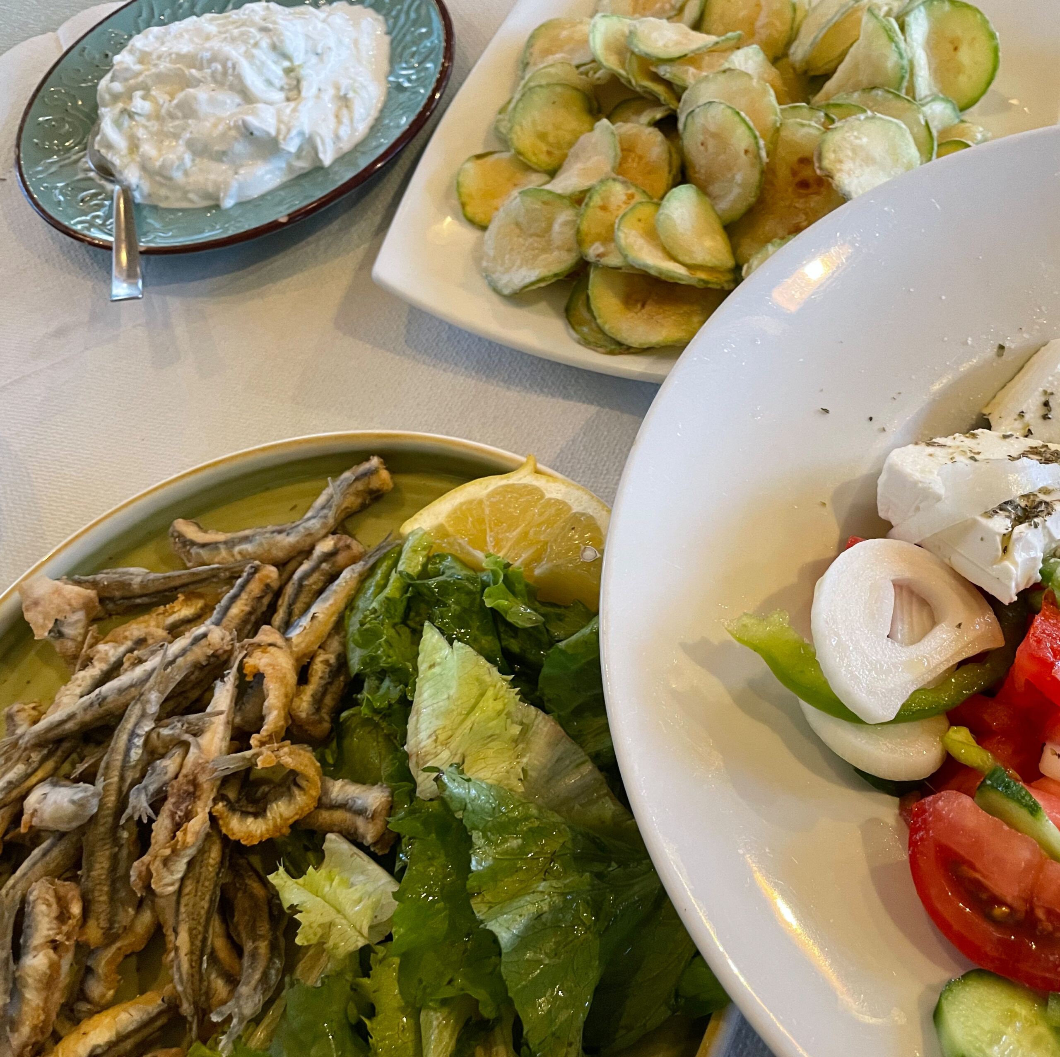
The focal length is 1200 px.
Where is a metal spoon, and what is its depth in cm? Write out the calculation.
Pixel: (122, 229)
Opposite edges: (97, 121), (135, 299)
Apparent size = sqrt((135 - 97)**2 + (299 - 121)**2) = 182 px
Real size ~ 8.4 cm
Distance from the camera = focal length * real size / apparent size = 1200 * 8.4 / 182 = 55.4 cm
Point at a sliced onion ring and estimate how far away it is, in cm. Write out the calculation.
Pixel: (871, 616)
Opposite edges: (818, 658), (975, 591)
Apparent size = sqrt((975 - 818)**2 + (658 - 591)**2) = 171 px
Real size ~ 4.5 cm
Distance from the camera = focal length * real size / apparent size = 1200 * 4.5 / 171 = 31.6 cm
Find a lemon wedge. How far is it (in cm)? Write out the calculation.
Pixel: (526, 529)
Opposite edges: (426, 506), (602, 552)
Apparent size = sqrt((602 - 426)**2 + (552 - 506)**2) = 182 px
Real size ~ 6.6 cm
Distance from the camera = focal length * real size / apparent size = 1200 * 6.6 / 182 = 43.5 cm
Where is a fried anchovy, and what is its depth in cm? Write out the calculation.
Pixel: (110, 811)
Opposite edges: (93, 944), (159, 665)
Apparent size = sqrt((159 - 93)**2 + (944 - 665)**2) = 287 px
Real size ~ 9.8 cm
Distance from the camera = focal length * real size / apparent size = 1200 * 9.8 / 287 = 41.0 cm
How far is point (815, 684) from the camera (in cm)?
31.2
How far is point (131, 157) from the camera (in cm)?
57.5
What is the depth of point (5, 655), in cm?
46.0
